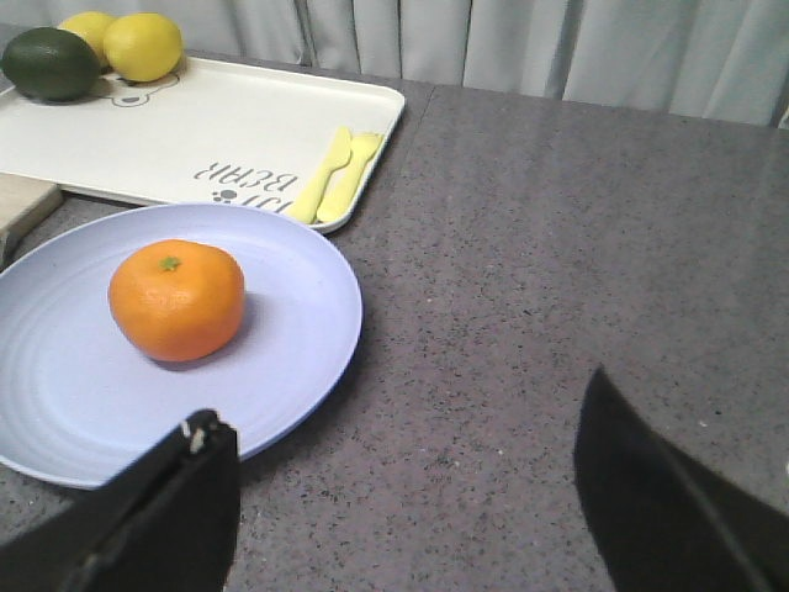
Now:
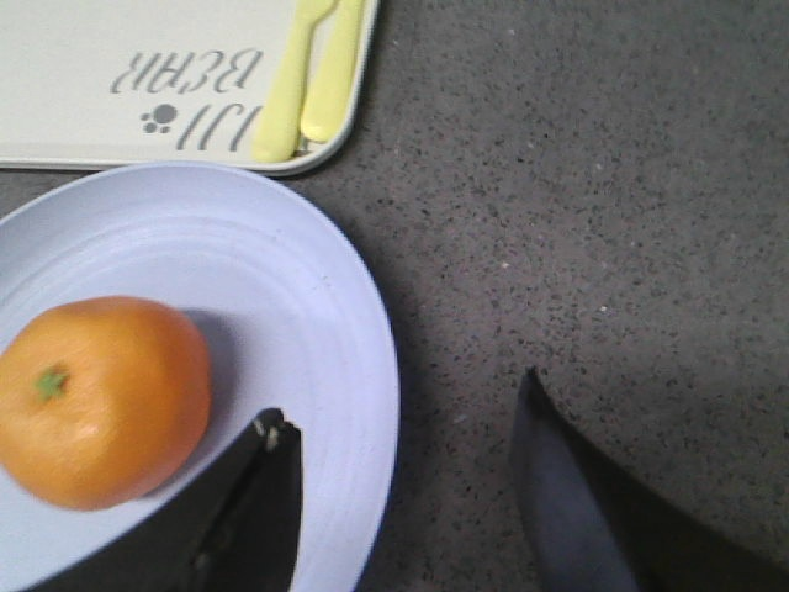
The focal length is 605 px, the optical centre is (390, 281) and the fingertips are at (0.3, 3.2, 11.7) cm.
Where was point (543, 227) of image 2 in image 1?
[454, 287]
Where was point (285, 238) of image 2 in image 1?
[298, 259]
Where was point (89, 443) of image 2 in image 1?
[183, 297]
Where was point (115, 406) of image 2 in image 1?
[203, 281]
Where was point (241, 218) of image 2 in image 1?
[272, 246]
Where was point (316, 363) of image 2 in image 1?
[306, 323]
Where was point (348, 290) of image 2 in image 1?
[337, 288]
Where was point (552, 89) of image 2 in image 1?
[469, 227]
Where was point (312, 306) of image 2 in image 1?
[309, 297]
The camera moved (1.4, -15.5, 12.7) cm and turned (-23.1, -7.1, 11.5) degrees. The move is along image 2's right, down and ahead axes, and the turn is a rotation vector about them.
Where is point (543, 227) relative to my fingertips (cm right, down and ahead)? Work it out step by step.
Match in image 1: (454, 287)
Lens distortion: small
With the camera's turn undone = (454, 287) rotated by (23.1, 7.1, -11.5) degrees = (514, 5)
Parallax in y = 5 - 227 = -222 px
Pixels from centre = 5 - 281 = -276 px
Depth = (focal length × move down - pixels from centre × move ahead) / parallax = (605 × (-15.5) - (-276) × 12.7) / (-222) = (-9377.5 - (-3505.2)) / (-222) = -5872.3 / (-222) = 26.5 cm
Right of the camera = (x - centre x) × depth / focal length = (543 - 390) × 26.5 / 605 = 6.7 cm
Down from the camera = (y - centre y) × depth / focal length = (227 - 281) × 26.5 / 605 = -2.4 cm
From the fingertips = (right, down, depth) - fingertips = (6.7, -2.4, 26.5) - (0.3, 3.2, 11.7) = (6.4, -5.6, 14.8) cm
Between the fingers? no
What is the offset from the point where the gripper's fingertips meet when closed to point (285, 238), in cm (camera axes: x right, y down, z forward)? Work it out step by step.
Match in image 1: (298, 259)
Lens distortion: small
With the camera's turn undone = (298, 259) rotated by (23.1, 7.1, -11.5) degrees = (340, 14)
Parallax in y = 14 - 238 = -224 px
Pixels from centre = 14 - 281 = -267 px
Depth = (focal length × move down - pixels from centre × move ahead) / parallax = (605 × (-15.5) - (-267) × 12.7) / (-224) = (-9377.5 - (-3390.9)) / (-224) = -5986.6 / (-224) = 26.7 cm
Right of the camera = (x - centre x) × depth / focal length = (285 - 390) × 26.7 / 605 = -4.6 cm
Down from the camera = (y - centre y) × depth / focal length = (238 - 281) × 26.7 / 605 = -1.9 cm
From the fingertips = (right, down, depth) - fingertips = (-4.6, -1.9, 26.7) - (0.3, 3.2, 11.7) = (-4.9, -5.1, 15.0) cm
Between the fingers? no
